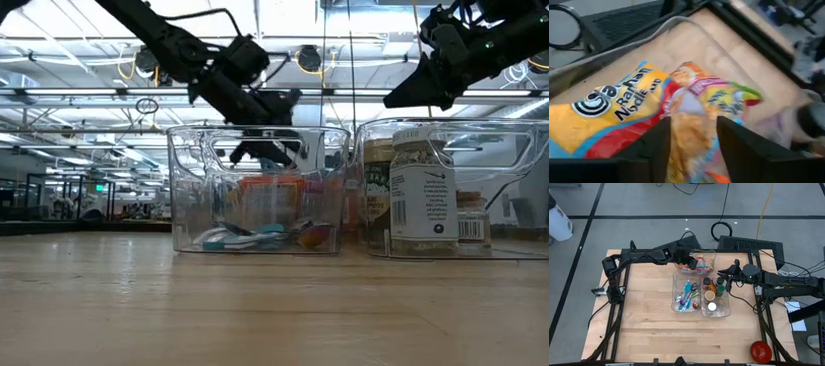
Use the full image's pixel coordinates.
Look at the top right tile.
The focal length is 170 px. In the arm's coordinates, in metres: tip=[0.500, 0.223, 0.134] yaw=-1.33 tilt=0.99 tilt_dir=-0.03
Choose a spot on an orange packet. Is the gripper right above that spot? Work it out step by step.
Orange packet: at (688, 126)
Going straight down, the gripper lands at: (677, 134)
Error right in the image ≈ 0.009 m
Error up in the image ≈ 0.007 m
Image right, in the arm's axes = (cos(yaw), sin(yaw)) = (cos(-1.33), sin(-1.33)) = (0.238, -0.971)
Image up, in the arm's axes = (-sin(yaw), cos(yaw)) = (0.971, 0.238)
Move = error right * image right + error up * image up = 0.009 * (0.238, -0.971) + 0.007 * (0.971, 0.238) = (0.009, -0.007) m
Target = tip + move = (0.500, 0.223) + (0.009, -0.007) = (0.509, 0.216) m
Distance to move = sqrt(0.009^2 + (-0.007)^2) = 0.011 m
Lined up (within 0.02 m)? 0.011 < 0.02, so yes
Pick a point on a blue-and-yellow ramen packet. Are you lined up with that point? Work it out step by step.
Blue-and-yellow ramen packet: at (609, 111)
Going straight down, the gripper lands at: (677, 134)
Error right in the image ≈ -0.052 m
Error up in the image ≈ 0.009 m
Image right, in the arm's axes = (cos(yaw), sin(yaw)) = (cos(-1.33), sin(-1.33)) = (0.238, -0.971)
Image up, in the arm's axes = (-sin(yaw), cos(yaw)) = (0.971, 0.238)
Move = error right * image right + error up * image up = -0.052 * (0.238, -0.971) + 0.009 * (0.971, 0.238) = (-0.004, 0.053) m
Target = tip + move = (0.500, 0.223) + (-0.004, 0.053) = (0.496, 0.276) m
Distance to move = sqrt((-0.004)^2 + 0.053^2) = 0.053 m
Lined up (within 0.02 m)? 0.053 >= 0.02, so no
